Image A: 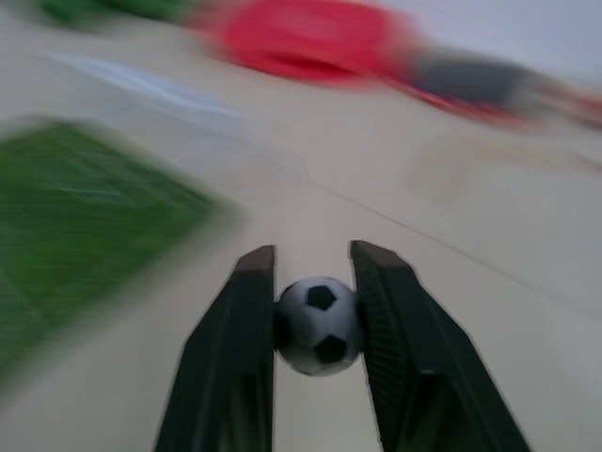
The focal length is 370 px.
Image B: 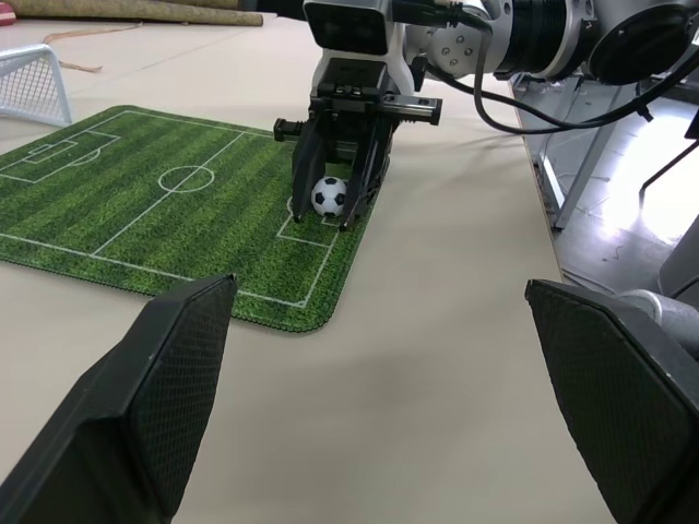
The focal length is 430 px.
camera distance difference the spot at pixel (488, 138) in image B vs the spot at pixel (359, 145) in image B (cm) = 12.7
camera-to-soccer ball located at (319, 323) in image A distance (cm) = 7.6
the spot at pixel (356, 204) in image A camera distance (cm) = 22.9
